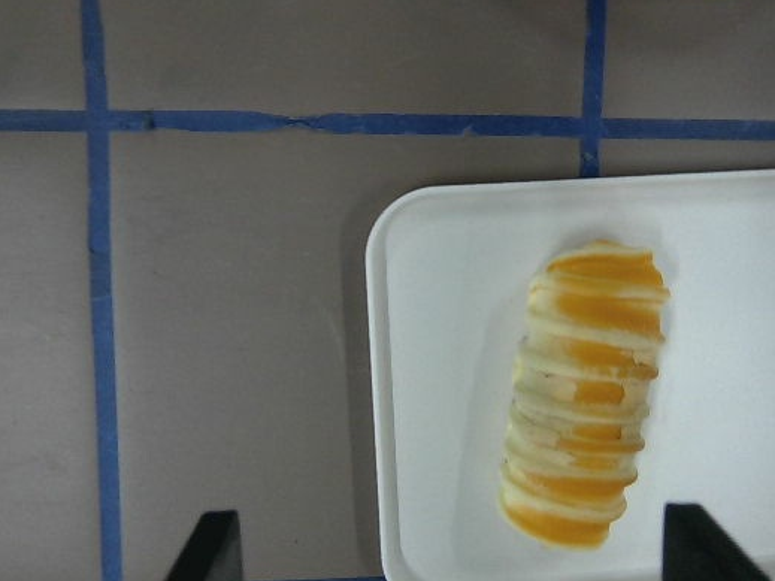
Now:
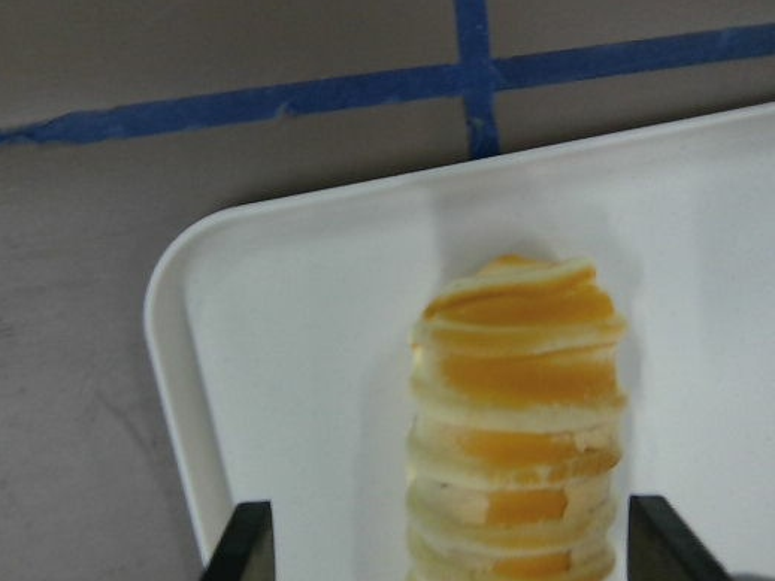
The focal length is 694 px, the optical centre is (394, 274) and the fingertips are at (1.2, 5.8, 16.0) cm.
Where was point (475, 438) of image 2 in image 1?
[575, 344]
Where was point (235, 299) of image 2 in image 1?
[418, 247]
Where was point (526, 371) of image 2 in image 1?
[611, 307]
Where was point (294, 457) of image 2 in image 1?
[437, 357]
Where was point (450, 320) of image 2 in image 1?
[565, 272]
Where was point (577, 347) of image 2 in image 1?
[642, 298]
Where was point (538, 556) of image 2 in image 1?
[603, 424]
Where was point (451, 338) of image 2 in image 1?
[567, 282]
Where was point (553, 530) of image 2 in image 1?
[614, 410]
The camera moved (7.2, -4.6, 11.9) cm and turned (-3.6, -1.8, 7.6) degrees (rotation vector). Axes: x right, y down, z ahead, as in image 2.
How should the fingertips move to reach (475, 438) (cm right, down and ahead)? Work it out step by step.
Same point in image 1: (575, 344)
Lens distortion: small
Corrected for the turn = (575, 344) rotated by (3.6, 1.8, -7.6) degrees = (603, 275)
Disparity in y = 275 - 438 = -163 px
Pixels from centre = 275 - 274 = 1 px
Depth = (focal length · move down - pixels from centre · move ahead) / disparity = (694 · (-4.6) - 1 · 11.9) / (-163) = (-3192.4 - 11.9) / (-163) = -3204.3 / (-163) = 19.7 cm
Right of the camera = (x - centre x) · depth / focal length = (475 - 394) · 19.7 / 694 = 2.3 cm
Down from the camera = (y - centre y) · depth / focal length = (438 - 274) · 19.7 / 694 = 4.7 cm
From the fingertips = (right, down, depth) - fingertips = (2.3, 4.7, 19.7) - (1.2, 5.8, 16.0) = (1.1, -1.1, 3.7) cm
Between the fingers? no
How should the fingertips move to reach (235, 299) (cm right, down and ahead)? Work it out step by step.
Same point in image 1: (418, 247)
Lens distortion: small
Corrected for the turn = (418, 247) rotated by (3.6, 1.8, -7.6) degrees = (433, 199)
Disparity in x = 433 - 235 = 198 px
Pixels from centre = 433 - 394 = 39 px
Depth = (focal length · move right - pixels from centre · move ahead) / disparity = (694 · 7.2 - 39 · 11.9) / 198 = (4996.8 - 464.1) / 198 = 4532.7 / 198 = 22.9 cm
Right of the camera = (x - centre x) · depth / focal length = (235 - 394) · 22.9 / 694 = -5.2 cm
Down from the camera = (y - centre y) · depth / focal length = (299 - 274) · 22.9 / 694 = 0.8 cm
From the fingertips = (right, down, depth) - fingertips = (-5.2, 0.8, 22.9) - (1.2, 5.8, 16.0) = (-6.4, -5.0, 6.9) cm
Between the fingers? no
